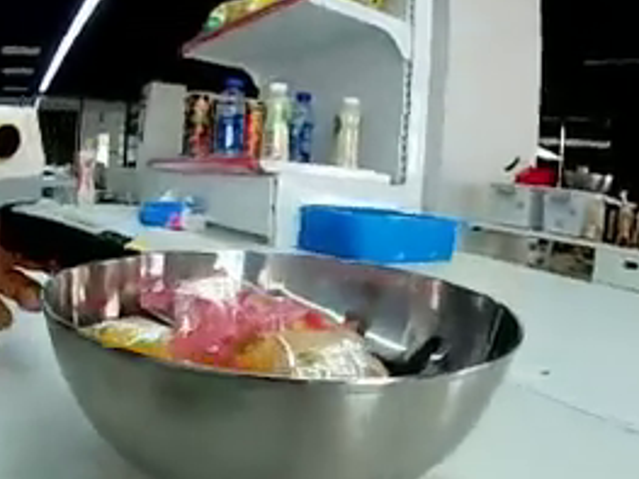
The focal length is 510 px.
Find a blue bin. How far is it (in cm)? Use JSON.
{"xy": [346, 232], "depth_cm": 89.8}
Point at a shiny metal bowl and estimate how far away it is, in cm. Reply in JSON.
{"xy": [270, 446], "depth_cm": 13.0}
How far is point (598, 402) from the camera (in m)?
0.325
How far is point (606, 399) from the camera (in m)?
0.329
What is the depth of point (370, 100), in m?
1.186
